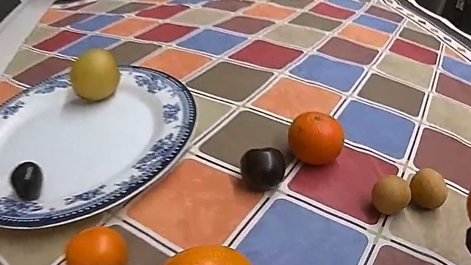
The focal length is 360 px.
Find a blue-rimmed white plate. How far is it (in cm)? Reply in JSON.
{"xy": [149, 92], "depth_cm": 32.5}
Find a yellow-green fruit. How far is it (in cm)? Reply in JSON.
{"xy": [95, 74], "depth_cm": 30.5}
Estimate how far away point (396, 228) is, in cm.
20.8
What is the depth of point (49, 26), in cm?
54.3
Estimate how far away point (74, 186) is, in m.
0.248
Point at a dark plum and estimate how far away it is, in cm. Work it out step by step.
Location: (263, 168)
Endpoints: (240, 169), (287, 169)
Size in the image = 287 - 240 = 47 px
Physical size ~ 3.0 cm
Depth = focal length * physical size / size in the image = 360 * 3.0 / 47 = 23.0 cm
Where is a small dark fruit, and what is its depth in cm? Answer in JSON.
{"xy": [27, 179], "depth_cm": 23.0}
